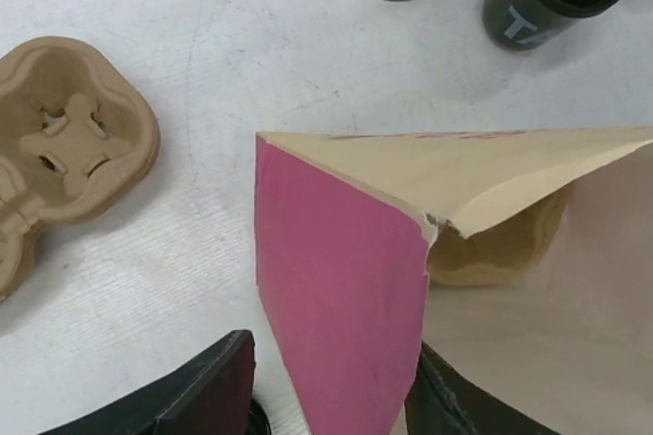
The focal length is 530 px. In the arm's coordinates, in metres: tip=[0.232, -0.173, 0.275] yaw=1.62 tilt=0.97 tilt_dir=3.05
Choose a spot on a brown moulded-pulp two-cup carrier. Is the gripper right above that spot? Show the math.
Brown moulded-pulp two-cup carrier: pixel (56, 135)
Where the gripper would land: (274, 331)
Offset right in the picture ≈ -0.156 m
Offset up in the picture ≈ 0.137 m
Picture right, in the arm's axes = (cos(yaw), sin(yaw)) = (cos(1.62), sin(1.62)) = (-0.049, 0.999)
Picture up, in the arm's axes = (-sin(yaw), cos(yaw)) = (-0.999, -0.049)
Move = offset right × picture right + offset up × picture up = -0.156 × (-0.049, 0.999) + 0.137 × (-0.999, -0.049) = (-0.129, -0.163) m
New position = tip + move = (0.232, -0.173) + (-0.129, -0.163) = (0.103, -0.336) m
Length of the move = √((-0.129)² + (-0.163)²) = 0.208 m
Lined up (within 0.02 m)? 0.208 ≥ 0.02, so no
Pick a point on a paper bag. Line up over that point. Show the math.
Paper bag: pixel (584, 270)
Where the gripper would land: (274, 331)
Offset right in the picture ≈ 0.197 m
Offset up in the picture ≈ 0.042 m
Picture right, in the arm's axes = (cos(yaw), sin(yaw)) = (cos(1.62), sin(1.62)) = (-0.049, 0.999)
Picture up, in the arm's axes = (-sin(yaw), cos(yaw)) = (-0.999, -0.049)
Move = offset right × picture right + offset up × picture up = 0.197 × (-0.049, 0.999) + 0.042 × (-0.999, -0.049) = (-0.052, 0.195) m
New position = tip + move = (0.232, -0.173) + (-0.052, 0.195) = (0.180, 0.022) m
Length of the move = √((-0.052)² + 0.195²) = 0.202 m
Lined up before the move (within 0.02 m)? 0.202 ≥ 0.02, so no
